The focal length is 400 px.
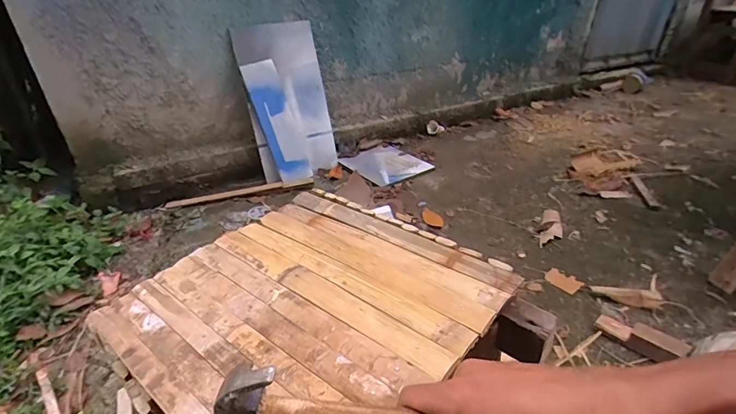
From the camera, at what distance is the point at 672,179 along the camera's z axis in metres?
1.842

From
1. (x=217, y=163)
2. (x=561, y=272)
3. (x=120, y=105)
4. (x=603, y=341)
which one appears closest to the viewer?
(x=603, y=341)

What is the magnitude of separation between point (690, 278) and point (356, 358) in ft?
4.281

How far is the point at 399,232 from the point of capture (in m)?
0.574

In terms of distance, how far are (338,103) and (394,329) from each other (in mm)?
1659

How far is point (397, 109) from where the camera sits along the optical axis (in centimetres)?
209.6

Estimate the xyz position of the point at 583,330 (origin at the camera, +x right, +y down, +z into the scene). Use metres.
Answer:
(0.566, 0.325, 1.062)

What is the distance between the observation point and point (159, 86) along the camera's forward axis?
154.9 cm

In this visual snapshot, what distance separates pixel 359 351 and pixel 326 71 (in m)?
1.636

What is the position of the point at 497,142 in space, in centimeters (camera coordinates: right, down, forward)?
(66.9, -33.4, 208.7)

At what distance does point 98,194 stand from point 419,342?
160.2 centimetres

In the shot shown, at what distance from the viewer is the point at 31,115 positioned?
180.6 cm

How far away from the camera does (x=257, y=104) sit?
162.9cm

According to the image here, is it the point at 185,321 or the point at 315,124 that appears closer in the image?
the point at 185,321

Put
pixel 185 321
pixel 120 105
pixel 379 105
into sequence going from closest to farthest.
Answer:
pixel 185 321 < pixel 120 105 < pixel 379 105

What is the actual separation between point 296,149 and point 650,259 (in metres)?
1.355

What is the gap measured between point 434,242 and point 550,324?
6.63 inches

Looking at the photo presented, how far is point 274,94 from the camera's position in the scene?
1.653 m

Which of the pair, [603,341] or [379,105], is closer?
[603,341]

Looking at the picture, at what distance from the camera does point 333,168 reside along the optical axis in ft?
5.978

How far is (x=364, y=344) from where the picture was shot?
0.407 metres

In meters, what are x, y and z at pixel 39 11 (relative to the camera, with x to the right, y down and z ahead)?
(-1.038, -0.618, 1.276)
